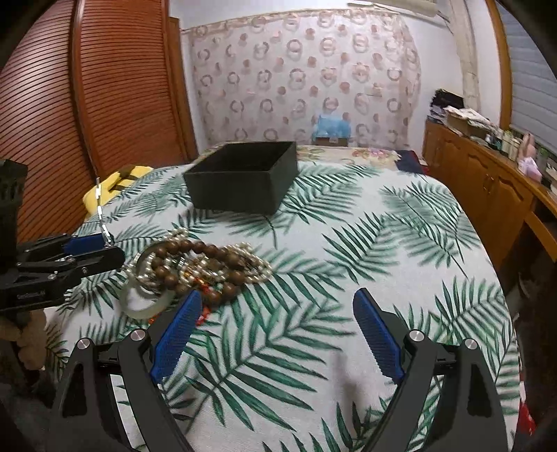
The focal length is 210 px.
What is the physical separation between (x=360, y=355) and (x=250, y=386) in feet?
0.253

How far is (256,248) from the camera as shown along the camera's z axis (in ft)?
0.713

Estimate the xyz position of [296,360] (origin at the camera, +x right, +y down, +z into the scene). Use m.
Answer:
(0.013, 0.085, 0.127)

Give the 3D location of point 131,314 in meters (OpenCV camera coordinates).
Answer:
(-0.137, 0.075, 0.157)

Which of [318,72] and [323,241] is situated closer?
[323,241]

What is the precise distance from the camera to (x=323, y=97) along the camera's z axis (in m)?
1.731

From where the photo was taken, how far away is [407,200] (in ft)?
0.856

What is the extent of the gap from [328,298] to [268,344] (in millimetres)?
60

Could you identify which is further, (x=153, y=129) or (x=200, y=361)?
(x=153, y=129)

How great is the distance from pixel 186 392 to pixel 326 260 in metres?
0.163

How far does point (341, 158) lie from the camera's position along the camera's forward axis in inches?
46.71

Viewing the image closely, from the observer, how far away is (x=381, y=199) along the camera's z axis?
0.877 ft

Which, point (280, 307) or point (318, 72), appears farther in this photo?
point (318, 72)

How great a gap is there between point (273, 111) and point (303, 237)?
2.095m

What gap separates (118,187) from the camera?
0.622m

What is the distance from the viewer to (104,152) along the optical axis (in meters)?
0.708

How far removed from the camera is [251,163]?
13.79 inches
